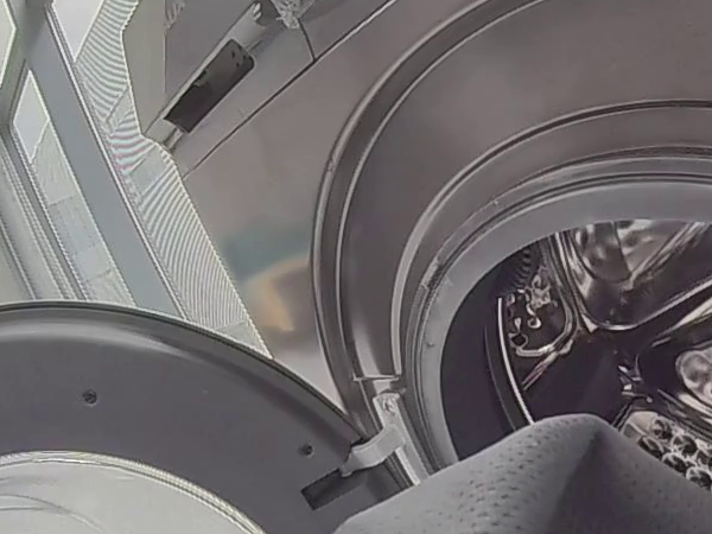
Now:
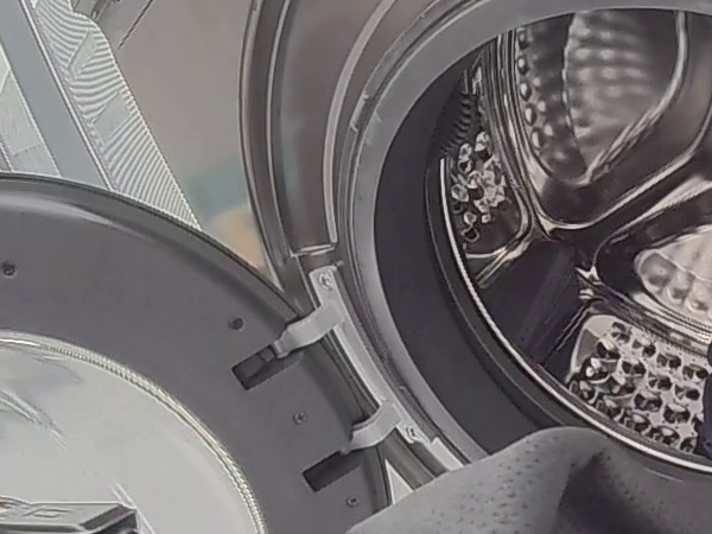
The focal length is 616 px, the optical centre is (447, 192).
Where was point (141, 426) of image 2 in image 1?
out of view
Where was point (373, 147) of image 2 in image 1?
[442, 305]
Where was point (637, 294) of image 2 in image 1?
[679, 393]
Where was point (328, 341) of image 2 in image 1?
[390, 462]
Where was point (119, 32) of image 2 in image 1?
[189, 159]
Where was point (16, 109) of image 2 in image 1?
[54, 160]
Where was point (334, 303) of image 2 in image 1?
[396, 426]
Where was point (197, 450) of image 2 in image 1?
out of view
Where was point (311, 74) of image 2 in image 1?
[381, 230]
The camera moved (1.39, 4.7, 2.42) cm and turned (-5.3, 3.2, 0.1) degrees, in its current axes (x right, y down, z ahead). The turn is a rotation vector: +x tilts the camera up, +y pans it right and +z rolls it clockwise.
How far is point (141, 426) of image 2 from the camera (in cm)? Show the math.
Match in image 1: out of view, so can't triangulate
Estimated depth ≈ 30.3 cm
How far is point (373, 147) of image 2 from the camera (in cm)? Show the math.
Match in image 1: (442, 305)
Lens distortion: small
Without the rotation = (442, 305) rotated by (5.3, -3.2, -0.1) degrees = (408, 247)
Shift in y = 247 - 147 = 100 px
Pixels from centre = 247 - 192 = 55 px
Depth = (focal length × move down - pixels from centre × move ahead) / shift = (616 × 4.7 - 55 × 2.42) / 100 = (2895.2 - 133.1) / 100 = 2762.1 / 100 = 27.6 cm
